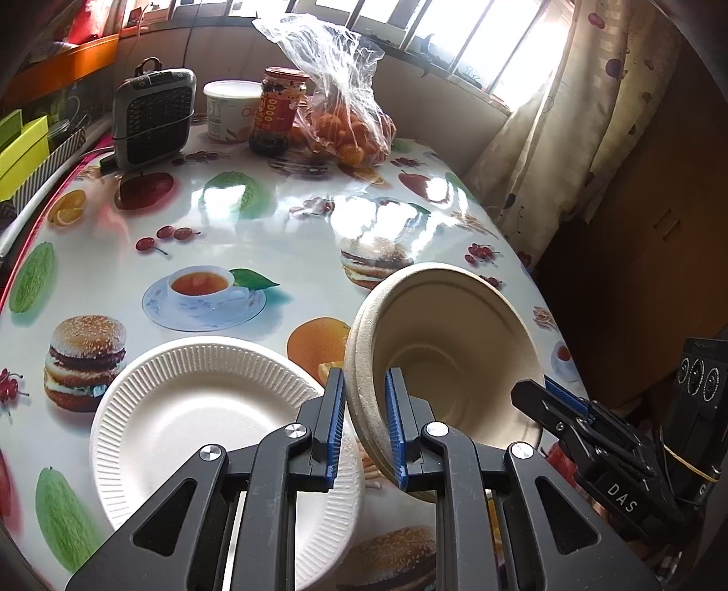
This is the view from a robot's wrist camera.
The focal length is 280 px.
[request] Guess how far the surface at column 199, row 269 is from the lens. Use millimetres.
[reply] 219 millimetres
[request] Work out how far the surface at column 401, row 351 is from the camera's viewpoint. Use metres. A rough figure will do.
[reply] 0.17 metres
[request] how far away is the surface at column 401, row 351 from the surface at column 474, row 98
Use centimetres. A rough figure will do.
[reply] 76 centimetres
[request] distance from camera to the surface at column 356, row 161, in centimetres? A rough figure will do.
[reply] 41 centimetres
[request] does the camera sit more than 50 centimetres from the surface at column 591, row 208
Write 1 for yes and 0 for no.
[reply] 1
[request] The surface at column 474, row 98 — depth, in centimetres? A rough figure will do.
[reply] 56 centimetres
